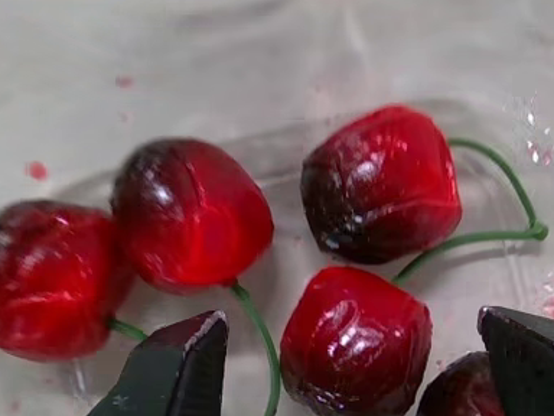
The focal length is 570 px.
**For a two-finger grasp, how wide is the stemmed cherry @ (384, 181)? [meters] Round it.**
0.03m

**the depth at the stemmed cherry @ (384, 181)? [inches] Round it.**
4in

